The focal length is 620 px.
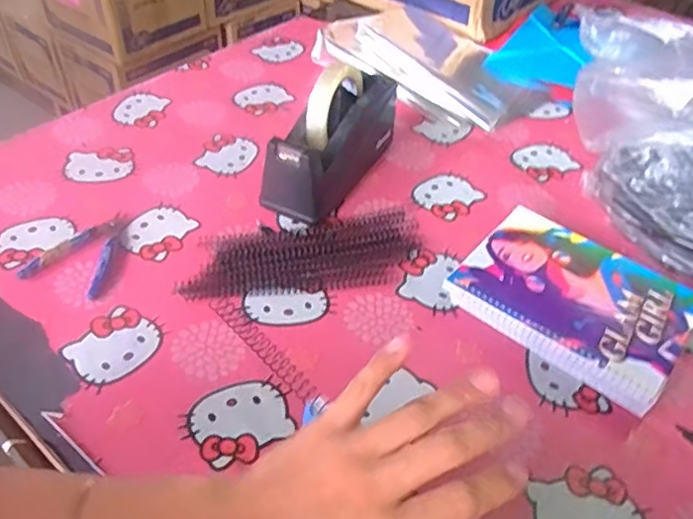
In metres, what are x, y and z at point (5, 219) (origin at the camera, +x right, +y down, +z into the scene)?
(-0.372, -0.044, 0.673)

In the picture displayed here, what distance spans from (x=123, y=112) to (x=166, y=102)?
6.3cm

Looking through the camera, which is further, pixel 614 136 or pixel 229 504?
pixel 614 136

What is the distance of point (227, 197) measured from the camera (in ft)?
2.368

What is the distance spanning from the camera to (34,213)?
2.247 feet

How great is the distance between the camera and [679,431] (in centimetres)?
52.2

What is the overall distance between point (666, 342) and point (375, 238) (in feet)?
0.976

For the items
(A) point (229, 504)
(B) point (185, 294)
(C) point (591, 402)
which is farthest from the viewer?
(B) point (185, 294)

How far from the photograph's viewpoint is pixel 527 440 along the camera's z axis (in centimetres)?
50.6

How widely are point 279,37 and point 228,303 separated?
2.004 ft

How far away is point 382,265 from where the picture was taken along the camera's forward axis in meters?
0.646

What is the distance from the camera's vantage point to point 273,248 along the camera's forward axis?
656 mm

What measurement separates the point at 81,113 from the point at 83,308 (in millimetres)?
372

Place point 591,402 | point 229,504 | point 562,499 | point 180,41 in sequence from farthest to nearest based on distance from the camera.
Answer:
1. point 180,41
2. point 591,402
3. point 562,499
4. point 229,504

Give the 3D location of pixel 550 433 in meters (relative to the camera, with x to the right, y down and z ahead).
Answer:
(0.171, 0.145, 0.515)

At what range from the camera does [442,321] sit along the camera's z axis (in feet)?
1.975

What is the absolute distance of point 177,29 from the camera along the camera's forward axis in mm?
2050

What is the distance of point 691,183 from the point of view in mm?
612

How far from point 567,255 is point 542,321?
3.82 inches

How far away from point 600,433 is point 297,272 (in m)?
0.315

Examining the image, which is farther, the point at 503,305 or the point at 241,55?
the point at 241,55

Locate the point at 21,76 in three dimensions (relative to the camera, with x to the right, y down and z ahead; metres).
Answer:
(-1.253, -0.704, 2.381)

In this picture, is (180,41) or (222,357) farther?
(180,41)
